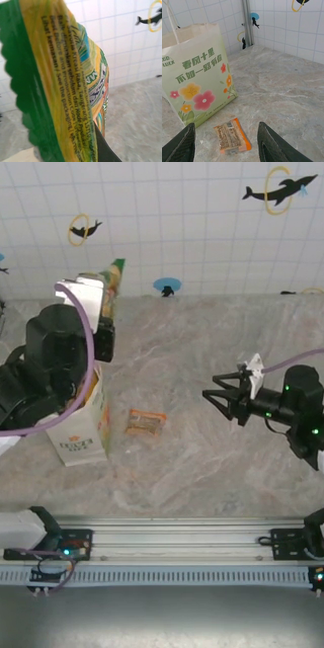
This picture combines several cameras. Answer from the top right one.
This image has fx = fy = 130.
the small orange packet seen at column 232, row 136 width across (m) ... 0.074
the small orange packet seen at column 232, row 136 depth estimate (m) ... 0.340
